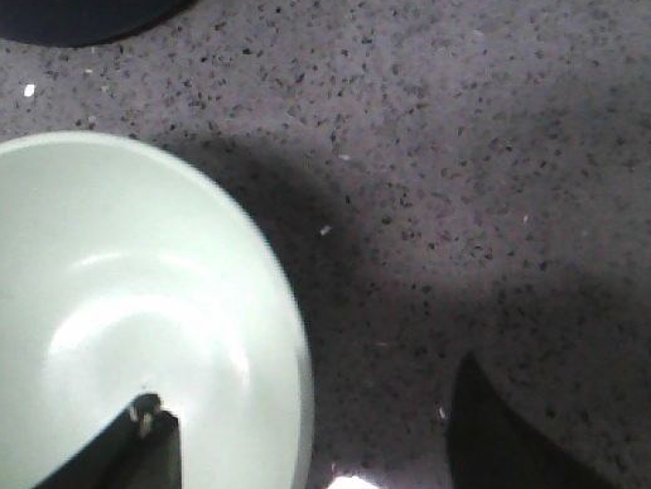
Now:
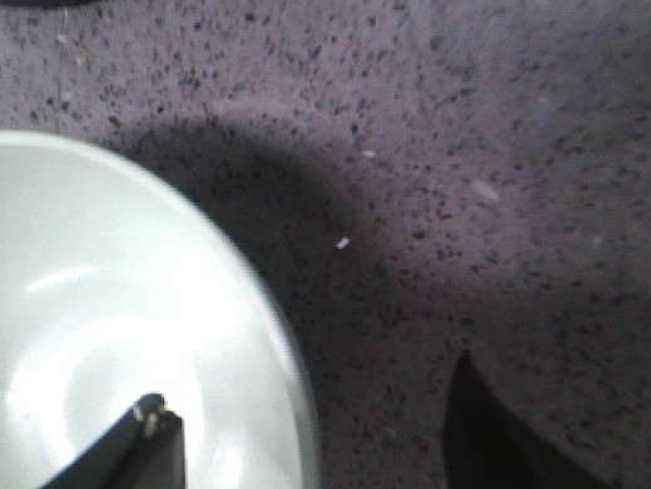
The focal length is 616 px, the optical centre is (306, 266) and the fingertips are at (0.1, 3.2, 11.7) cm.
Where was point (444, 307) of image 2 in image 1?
[409, 278]
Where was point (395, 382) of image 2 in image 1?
[371, 341]
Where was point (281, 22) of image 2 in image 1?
[272, 54]
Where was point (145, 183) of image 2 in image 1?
[183, 172]
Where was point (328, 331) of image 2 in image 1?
[315, 302]
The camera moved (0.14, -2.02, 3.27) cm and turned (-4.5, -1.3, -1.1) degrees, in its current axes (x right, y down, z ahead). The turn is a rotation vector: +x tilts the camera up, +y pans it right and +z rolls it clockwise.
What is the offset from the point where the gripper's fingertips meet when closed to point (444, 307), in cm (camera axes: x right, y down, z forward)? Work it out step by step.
Same point in image 1: (409, 278)
Lens distortion: small
With the camera's turn undone = (409, 278) rotated by (4.5, 1.3, 1.1) degrees = (424, 232)
Shift in y = 232 - 307 = -75 px
Pixels from centre = 232 - 266 = -34 px
Depth = (focal length × move down - pixels from centre × move ahead) / shift = (616 × (-2.02) - (-34) × 3.27) / (-75) = (-1244.32 - (-111.18)) / (-75) = -1133.14 / (-75) = 15.1 cm
Right of the camera = (x - centre x) × depth / focal length = (444 - 306) × 15.1 / 616 = 3.4 cm
Down from the camera = (y - centre y) × depth / focal length = (307 - 266) × 15.1 / 616 = 1.0 cm
From the fingertips = (right, down, depth) - fingertips = (3.4, 1.0, 15.1) - (0.1, 3.2, 11.7) = (3.3, -2.2, 3.4) cm
Would closing now pinch that exact spot? no
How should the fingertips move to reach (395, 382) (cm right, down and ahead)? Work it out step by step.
Same point in image 1: (371, 341)
Lens distortion: small
With the camera's turn undone = (371, 341) rotated by (4.5, 1.3, 1.1) degrees = (384, 294)
Shift in y = 294 - 382 = -88 px
Pixels from centre = 294 - 266 = 28 px
Depth = (focal length × move down - pixels from centre × move ahead) / shift = (616 × (-2.02) - 28 × 3.27) / (-88) = (-1244.32 - 91.56) / (-88) = -1335.88 / (-88) = 15.2 cm
Right of the camera = (x - centre x) × depth / focal length = (395 - 306) × 15.2 / 616 = 2.2 cm
Down from the camera = (y - centre y) × depth / focal length = (382 - 266) × 15.2 / 616 = 2.9 cm
From the fingertips = (right, down, depth) - fingertips = (2.2, 2.9, 15.2) - (0.1, 3.2, 11.7) = (2.1, -0.3, 3.5) cm
Would closing now pinch that exact spot? no
